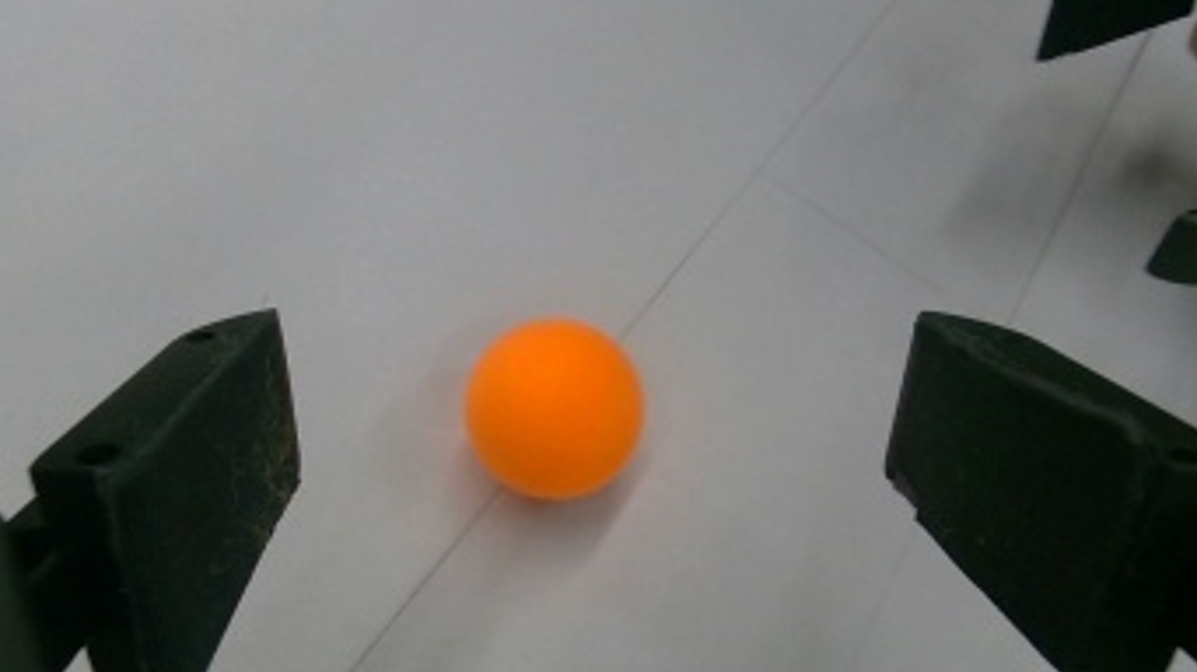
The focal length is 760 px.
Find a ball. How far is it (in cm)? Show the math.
Location: (554, 407)
Edges: (556, 320), (556, 502)
Size in pixels = 502 - 320 = 182 px
True size ≈ 3.9 cm
Distance = focal length * true size / size in pixels = 760 * 3.9 / 182 = 16.3 cm
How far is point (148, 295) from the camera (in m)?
0.189
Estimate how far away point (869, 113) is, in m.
0.272
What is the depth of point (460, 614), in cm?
16.8
